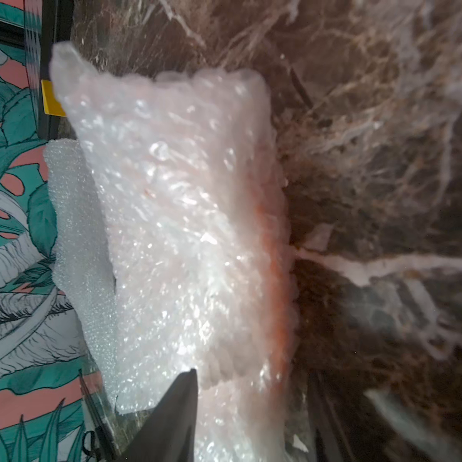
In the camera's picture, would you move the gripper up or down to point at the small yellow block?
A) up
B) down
A
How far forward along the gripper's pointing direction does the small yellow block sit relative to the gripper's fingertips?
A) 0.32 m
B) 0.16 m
A
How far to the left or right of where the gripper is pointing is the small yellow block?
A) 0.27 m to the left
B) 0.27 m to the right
A
